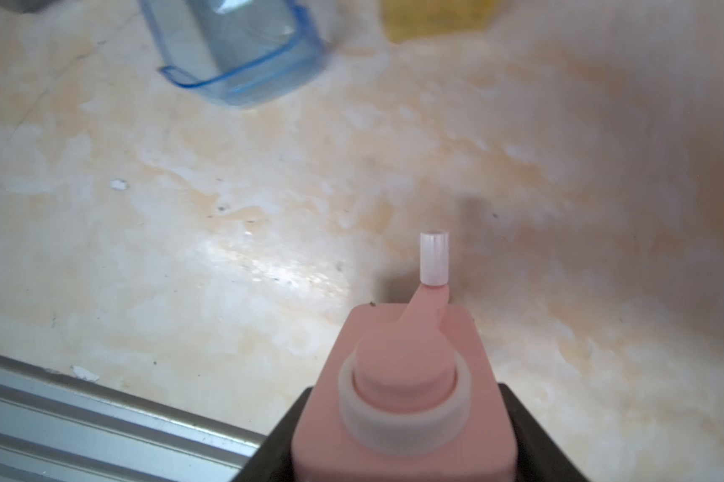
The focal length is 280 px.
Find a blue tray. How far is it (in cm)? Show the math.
Position in the image: (241, 56)
Endpoints: (160, 53), (327, 53)
Size in pixels = 327 - 160 = 167 px
True size ≈ 7.7 cm
Distance = focal length · true size / size in pixels = 280 · 7.7 / 167 = 12.9 cm
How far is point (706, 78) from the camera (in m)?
0.138
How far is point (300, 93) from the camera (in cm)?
13.4
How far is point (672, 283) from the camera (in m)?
0.159
